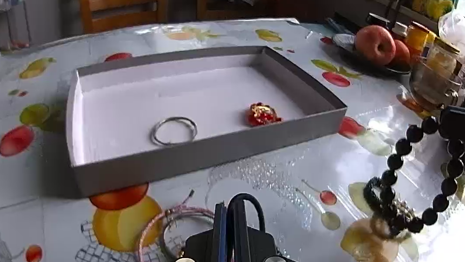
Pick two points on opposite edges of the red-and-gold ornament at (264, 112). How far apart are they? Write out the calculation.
Real size ≈ 3.6 cm
Opposite edges: (245, 116), (275, 111)
Apparent size = sqrt((275 - 245)^2 + (116 - 111)^2) = 30 px
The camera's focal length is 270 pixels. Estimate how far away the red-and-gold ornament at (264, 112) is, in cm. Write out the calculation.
Distance from the camera = focal length * real size / apparent size = 270 * 3.6 / 30 = 32.4 cm
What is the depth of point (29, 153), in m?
0.23
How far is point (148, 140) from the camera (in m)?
0.26
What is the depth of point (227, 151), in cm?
23.9
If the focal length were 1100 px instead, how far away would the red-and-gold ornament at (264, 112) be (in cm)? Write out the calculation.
Distance from the camera = focal length * real size / apparent size = 1100 * 3.6 / 30 = 132.0 cm
